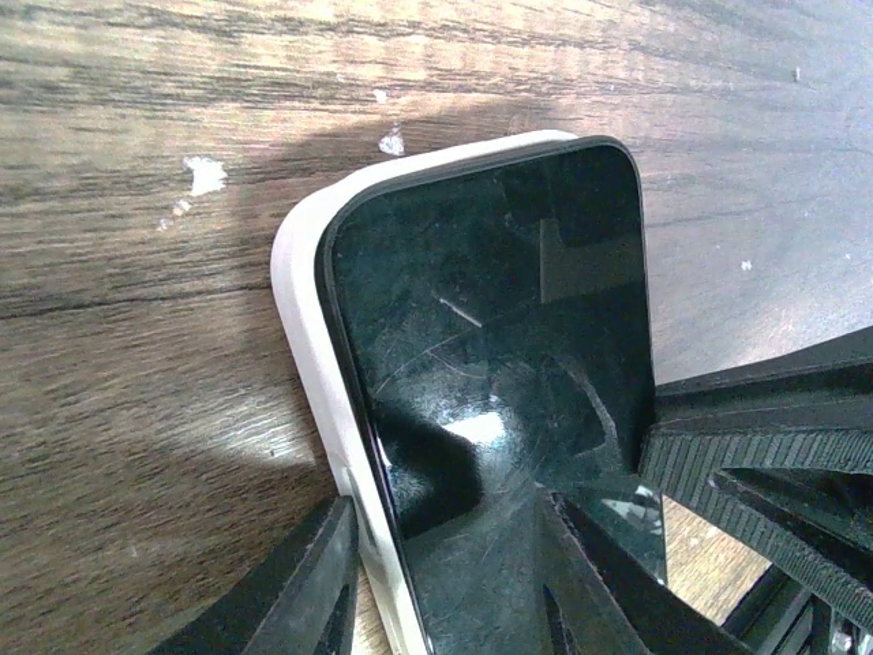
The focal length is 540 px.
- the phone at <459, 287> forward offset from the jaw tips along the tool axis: 1.1 cm
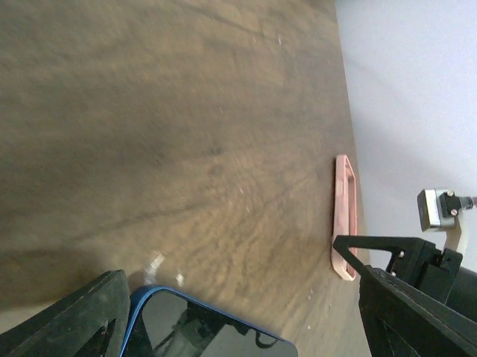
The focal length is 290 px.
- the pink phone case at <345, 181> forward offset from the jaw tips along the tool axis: 27.7 cm
